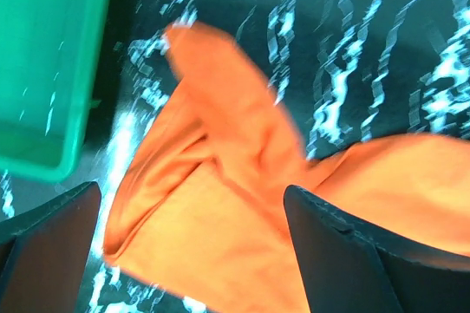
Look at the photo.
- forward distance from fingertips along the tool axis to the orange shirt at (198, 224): 0.072 m
